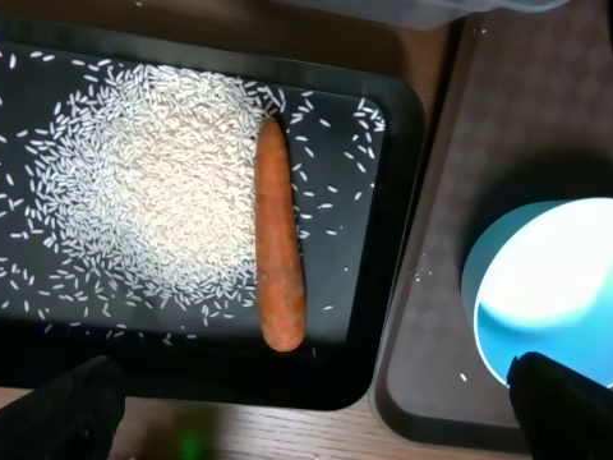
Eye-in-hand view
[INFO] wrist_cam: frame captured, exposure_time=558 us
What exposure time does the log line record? 558 us
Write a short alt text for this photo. A tabletop seen from above, with a carrot and scattered white rice in a black tray beside a light blue cup on a brown tray.
Which would the camera see as farther away: the carrot at pixel (279, 237) or the point at pixel (577, 294)? Format: JSON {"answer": "point at pixel (577, 294)"}
how far apart the carrot at pixel (279, 237) and the black tray at pixel (393, 256)
(Unit: inches) Format: JSON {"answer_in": 2.6}
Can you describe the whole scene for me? A black tray holds a pile of white rice grains with a carrot lying at its right side. To the right, a light blue, round, open container sits on a brown patterned tray. Both trays are on a wooden surface, and dark gripper fingers show at the bottom corners.
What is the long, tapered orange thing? A carrot
